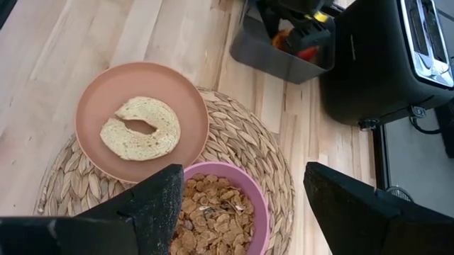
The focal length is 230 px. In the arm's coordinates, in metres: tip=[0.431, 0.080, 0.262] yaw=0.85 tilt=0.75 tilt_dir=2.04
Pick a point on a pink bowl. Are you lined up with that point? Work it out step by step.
Pink bowl: at (221, 169)
Where the gripper would land if lowered straight down: (174, 194)
Gap right in the image: about 0.054 m
Gap up in the image: about 0.031 m
Image right, in the arm's axes = (cos(yaw), sin(yaw)) = (cos(0.85), sin(0.85)) = (0.660, 0.751)
Image up, in the arm's axes = (-sin(yaw), cos(yaw)) = (-0.751, 0.660)
Move = gap right * image right + gap up * image up = 0.054 * (0.660, 0.751) + 0.031 * (-0.751, 0.660) = (0.012, 0.061) m
Goal = tip + move = (0.431, 0.080) + (0.012, 0.061) = (0.443, 0.141) m
Distance to move = sqrt(0.012^2 + 0.061^2) = 0.062 m
Lined up (within 0.02 m)? 0.062 >= 0.02, so no
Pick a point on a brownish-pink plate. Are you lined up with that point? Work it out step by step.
Brownish-pink plate: at (142, 78)
Where the gripper would land if lowered straight down: (174, 194)
Gap right in the image: about -0.065 m
Gap up in the image: about 0.176 m
Image right, in the arm's axes = (cos(yaw), sin(yaw)) = (cos(0.85), sin(0.85)) = (0.660, 0.751)
Image up, in the arm's axes = (-sin(yaw), cos(yaw)) = (-0.751, 0.660)
Move = gap right * image right + gap up * image up = -0.065 * (0.660, 0.751) + 0.176 * (-0.751, 0.660) = (-0.175, 0.067) m
Goal = tip + move = (0.431, 0.080) + (-0.175, 0.067) = (0.256, 0.147) m
Distance to move = sqrt((-0.175)^2 + 0.067^2) = 0.187 m
Lined up (within 0.02 m)? 0.187 >= 0.02, so no
